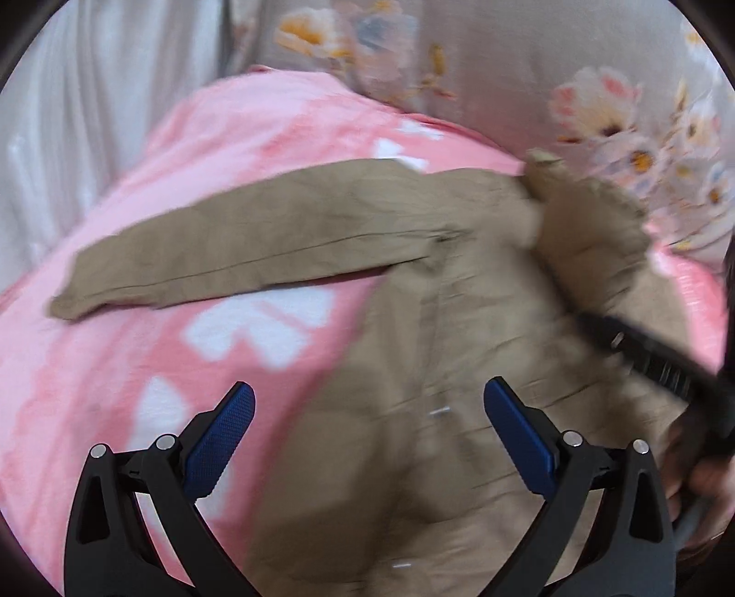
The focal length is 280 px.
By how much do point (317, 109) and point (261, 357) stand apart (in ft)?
1.287

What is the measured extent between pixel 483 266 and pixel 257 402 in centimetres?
20.2

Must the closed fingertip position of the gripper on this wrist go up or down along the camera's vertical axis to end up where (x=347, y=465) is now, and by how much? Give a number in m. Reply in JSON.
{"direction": "down", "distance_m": 0.048}

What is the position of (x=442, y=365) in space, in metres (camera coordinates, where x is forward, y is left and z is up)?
(0.163, -0.045, -0.041)

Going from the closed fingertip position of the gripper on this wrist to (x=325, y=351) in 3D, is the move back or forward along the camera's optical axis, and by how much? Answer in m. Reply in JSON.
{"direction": "forward", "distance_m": 0.062}

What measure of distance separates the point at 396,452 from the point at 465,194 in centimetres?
29.5

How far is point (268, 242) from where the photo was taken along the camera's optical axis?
23.0 cm

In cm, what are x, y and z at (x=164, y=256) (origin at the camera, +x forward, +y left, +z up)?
(20.6, 18.3, 3.8)

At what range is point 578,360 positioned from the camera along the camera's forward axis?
0.587 ft

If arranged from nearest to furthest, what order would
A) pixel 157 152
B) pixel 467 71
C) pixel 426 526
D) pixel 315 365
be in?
pixel 426 526 < pixel 315 365 < pixel 157 152 < pixel 467 71

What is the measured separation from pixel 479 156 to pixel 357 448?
49.7 centimetres

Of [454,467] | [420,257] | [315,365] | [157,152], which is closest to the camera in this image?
[454,467]

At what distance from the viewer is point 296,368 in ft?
0.590

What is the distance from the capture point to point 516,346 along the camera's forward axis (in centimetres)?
18.0

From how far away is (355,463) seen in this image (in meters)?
0.123

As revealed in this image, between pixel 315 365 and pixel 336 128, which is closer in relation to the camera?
pixel 315 365

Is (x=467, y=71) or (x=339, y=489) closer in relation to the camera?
(x=339, y=489)

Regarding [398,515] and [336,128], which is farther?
[336,128]

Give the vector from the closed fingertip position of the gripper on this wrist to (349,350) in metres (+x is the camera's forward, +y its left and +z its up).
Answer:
(0.031, 0.010, 0.005)

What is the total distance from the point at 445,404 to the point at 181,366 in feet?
0.578

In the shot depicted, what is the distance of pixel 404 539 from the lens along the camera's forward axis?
0.327ft

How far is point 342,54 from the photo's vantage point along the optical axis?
1.395ft

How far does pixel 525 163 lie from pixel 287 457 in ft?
1.471

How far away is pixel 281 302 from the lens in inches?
8.28

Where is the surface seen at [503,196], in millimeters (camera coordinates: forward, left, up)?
(326, -180, 134)

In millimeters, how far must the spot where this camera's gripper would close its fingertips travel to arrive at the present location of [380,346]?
37

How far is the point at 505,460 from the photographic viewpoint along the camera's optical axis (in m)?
0.129
